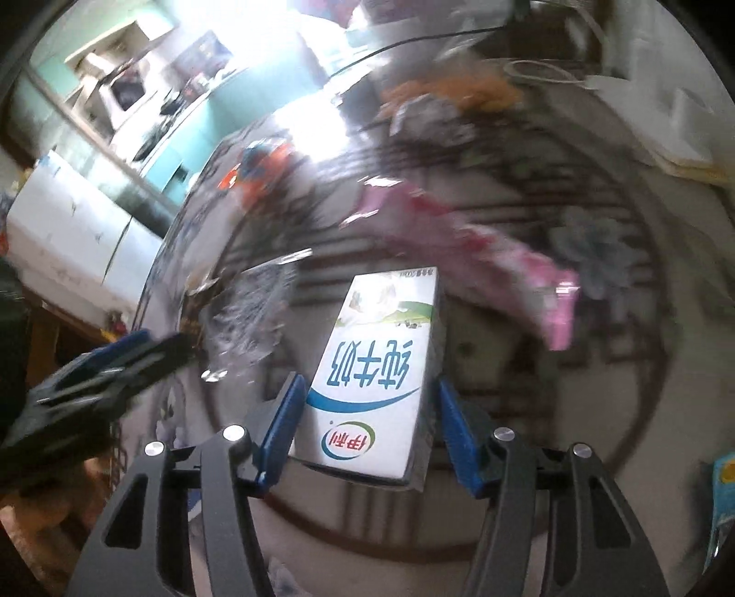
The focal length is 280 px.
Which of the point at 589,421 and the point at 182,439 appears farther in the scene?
the point at 182,439

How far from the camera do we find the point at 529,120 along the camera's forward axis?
222 mm

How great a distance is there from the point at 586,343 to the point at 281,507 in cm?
23.5

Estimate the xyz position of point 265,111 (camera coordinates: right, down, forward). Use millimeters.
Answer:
(-961, -1841, 2021)

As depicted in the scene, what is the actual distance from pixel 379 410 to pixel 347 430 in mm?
14

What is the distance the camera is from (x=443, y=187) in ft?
0.727

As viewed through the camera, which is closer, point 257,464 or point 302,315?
point 257,464

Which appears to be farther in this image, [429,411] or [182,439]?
[182,439]

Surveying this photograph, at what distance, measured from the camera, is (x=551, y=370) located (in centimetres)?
13.9

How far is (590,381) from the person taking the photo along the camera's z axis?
0.126m

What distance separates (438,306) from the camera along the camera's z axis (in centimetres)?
13.0

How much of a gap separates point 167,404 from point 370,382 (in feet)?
0.905

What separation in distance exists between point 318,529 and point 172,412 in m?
0.204

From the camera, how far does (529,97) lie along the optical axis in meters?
0.238

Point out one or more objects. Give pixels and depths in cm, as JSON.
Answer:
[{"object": "patterned bench", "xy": [597, 413], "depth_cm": 11.7}, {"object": "white milk carton", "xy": [381, 363], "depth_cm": 11.4}]

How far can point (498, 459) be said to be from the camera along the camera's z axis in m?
0.066

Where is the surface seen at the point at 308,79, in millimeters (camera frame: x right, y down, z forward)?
(-507, -1933, 1752)

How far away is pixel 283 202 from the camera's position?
0.296 m
